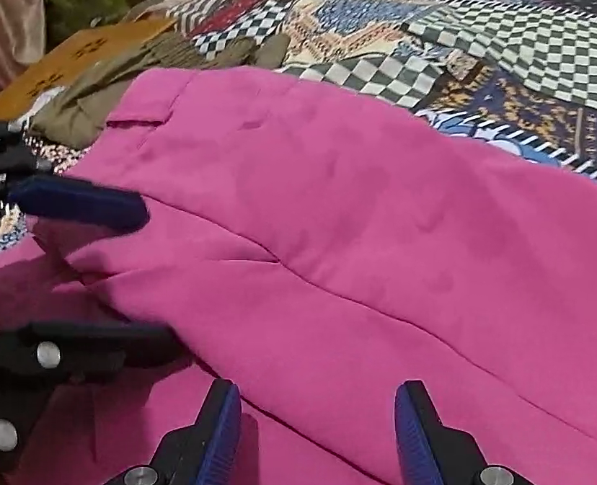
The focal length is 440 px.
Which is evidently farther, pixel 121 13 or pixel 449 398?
pixel 121 13

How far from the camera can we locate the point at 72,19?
55.38 inches

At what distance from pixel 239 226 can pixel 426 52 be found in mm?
275

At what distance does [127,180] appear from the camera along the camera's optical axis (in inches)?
8.06

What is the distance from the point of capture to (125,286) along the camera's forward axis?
156 mm

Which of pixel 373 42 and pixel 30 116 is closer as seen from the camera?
pixel 373 42

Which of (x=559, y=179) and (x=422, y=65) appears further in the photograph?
(x=422, y=65)

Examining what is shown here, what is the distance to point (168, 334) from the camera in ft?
0.47

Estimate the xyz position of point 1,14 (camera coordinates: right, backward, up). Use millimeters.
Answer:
(-1149, -1277, 919)

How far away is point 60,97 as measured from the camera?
17.08 inches

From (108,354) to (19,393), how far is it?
0.03 metres

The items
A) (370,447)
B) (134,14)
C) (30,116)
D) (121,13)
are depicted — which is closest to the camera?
(370,447)

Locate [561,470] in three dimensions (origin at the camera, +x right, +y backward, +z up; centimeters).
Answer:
(8.9, -11.7, -7.5)

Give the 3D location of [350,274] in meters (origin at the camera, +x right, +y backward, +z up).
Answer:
(0.019, -0.167, -0.012)

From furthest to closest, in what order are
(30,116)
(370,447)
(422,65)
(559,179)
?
(30,116), (422,65), (559,179), (370,447)

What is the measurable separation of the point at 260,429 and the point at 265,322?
36 millimetres

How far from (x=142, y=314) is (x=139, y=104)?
14.2 cm

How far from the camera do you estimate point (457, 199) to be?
0.622ft

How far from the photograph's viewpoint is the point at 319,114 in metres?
0.21

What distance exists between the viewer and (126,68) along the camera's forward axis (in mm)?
448

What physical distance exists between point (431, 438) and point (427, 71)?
29.9 centimetres

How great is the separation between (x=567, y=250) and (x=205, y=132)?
0.18 m

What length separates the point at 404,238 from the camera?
18.0 cm
